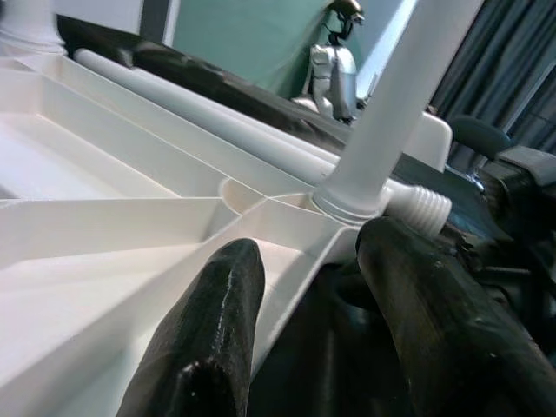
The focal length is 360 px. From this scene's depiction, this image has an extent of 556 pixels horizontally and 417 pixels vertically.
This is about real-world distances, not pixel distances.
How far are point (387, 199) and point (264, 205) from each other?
10.5 cm

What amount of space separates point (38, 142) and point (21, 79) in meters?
0.076

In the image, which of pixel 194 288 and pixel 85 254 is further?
pixel 85 254

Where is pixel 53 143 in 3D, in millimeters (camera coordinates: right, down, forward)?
(-163, -47, 249)

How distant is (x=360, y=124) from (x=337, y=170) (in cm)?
3.5

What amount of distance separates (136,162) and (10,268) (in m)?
0.127

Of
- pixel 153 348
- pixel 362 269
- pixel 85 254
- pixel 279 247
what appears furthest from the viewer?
pixel 279 247

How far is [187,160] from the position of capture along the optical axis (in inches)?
9.53

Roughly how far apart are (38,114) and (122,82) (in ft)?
0.329

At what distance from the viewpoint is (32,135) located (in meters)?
0.249

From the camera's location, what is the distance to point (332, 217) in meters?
0.232

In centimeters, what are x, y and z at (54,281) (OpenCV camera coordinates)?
(-9.1, 2.9, 14.0)

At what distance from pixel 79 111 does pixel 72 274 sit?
0.575ft

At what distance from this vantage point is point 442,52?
20.9 cm

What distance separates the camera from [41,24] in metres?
0.314

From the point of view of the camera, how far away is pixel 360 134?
0.787ft

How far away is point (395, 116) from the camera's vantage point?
0.742ft

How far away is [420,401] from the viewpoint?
0.064 metres

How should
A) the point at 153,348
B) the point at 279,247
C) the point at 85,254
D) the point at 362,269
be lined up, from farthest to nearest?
the point at 279,247 → the point at 85,254 → the point at 362,269 → the point at 153,348

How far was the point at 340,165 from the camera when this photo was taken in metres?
0.250

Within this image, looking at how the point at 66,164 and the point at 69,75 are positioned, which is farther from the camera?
the point at 69,75

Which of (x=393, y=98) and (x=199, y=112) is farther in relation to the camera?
(x=199, y=112)

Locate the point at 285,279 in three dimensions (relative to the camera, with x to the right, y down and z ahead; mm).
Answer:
(2, 38, 194)
